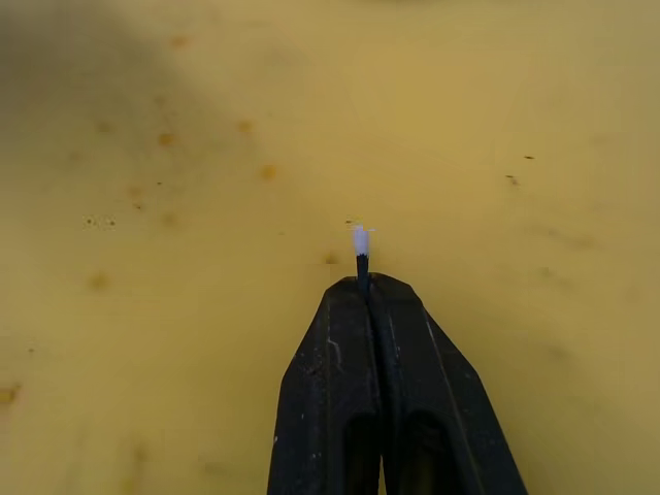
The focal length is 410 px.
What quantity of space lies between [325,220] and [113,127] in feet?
0.245

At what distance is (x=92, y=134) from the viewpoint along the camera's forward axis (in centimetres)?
12.4

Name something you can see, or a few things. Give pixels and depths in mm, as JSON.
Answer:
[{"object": "match", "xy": [361, 248], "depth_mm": 107}]

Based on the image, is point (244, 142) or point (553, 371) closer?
point (553, 371)

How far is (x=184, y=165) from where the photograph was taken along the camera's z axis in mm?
120

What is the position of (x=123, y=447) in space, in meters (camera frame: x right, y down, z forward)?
(-0.047, 0.045, 0.089)

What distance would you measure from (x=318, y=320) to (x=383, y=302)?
0.014 metres

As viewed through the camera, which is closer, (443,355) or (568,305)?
(443,355)

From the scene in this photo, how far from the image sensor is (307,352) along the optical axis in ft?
0.233

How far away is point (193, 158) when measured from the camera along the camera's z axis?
4.75 inches

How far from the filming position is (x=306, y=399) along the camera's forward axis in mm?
63

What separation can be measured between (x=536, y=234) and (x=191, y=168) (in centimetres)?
10.1

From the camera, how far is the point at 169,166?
120 millimetres

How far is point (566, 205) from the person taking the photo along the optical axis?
0.114 meters

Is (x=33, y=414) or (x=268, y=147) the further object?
(x=268, y=147)

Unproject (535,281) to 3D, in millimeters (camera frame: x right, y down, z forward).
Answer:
(54, 9, 105)

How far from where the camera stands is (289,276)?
0.104 meters

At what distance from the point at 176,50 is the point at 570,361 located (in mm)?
153
